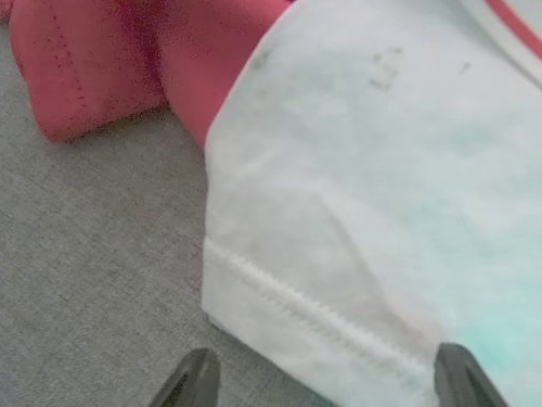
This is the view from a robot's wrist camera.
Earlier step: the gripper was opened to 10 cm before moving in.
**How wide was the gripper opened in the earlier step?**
The gripper was opened to 10 cm.

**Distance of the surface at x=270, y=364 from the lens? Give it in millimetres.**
129mm

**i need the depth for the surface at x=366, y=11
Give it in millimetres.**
143mm

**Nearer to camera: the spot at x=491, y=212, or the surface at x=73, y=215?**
The spot at x=491, y=212

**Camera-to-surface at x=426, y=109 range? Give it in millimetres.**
127mm

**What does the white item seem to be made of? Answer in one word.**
Fabric

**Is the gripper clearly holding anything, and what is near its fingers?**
The gripper doesn't appear to be clearly holding anything, but its fingers are close to the white cloth.

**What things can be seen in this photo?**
There is a white piece of clothing with reddish-pink fabric next to it, a grey surface and two dark gripper fingertips.

